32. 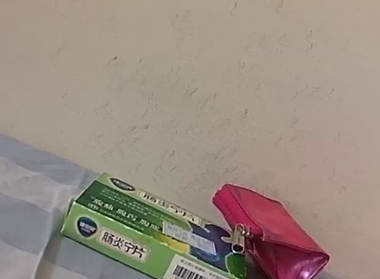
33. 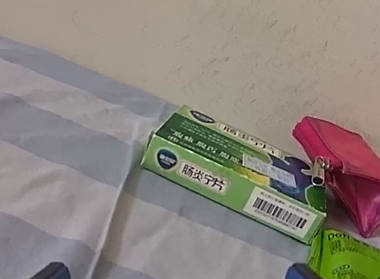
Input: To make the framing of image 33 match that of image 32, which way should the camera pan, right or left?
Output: Right.
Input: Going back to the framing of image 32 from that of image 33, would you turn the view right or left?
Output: Right.
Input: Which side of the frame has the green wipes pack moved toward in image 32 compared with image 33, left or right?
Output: Left.
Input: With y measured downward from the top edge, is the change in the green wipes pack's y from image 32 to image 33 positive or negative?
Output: Negative.
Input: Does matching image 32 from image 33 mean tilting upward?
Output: Yes.
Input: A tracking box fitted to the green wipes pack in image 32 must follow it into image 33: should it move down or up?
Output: Up.
